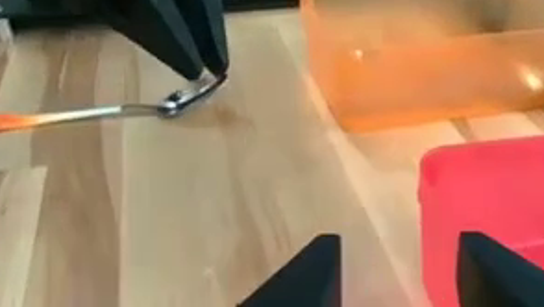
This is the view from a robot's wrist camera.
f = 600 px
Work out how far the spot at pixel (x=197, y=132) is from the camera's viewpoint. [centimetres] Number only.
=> 41.4
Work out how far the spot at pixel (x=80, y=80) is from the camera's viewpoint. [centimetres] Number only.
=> 47.7
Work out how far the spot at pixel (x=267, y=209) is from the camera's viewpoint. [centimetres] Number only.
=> 34.7
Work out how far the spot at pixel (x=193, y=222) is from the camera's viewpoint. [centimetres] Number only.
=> 33.9
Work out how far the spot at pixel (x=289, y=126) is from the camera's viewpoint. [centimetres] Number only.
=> 41.8
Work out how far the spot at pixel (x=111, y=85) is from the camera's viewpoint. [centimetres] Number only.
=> 46.8
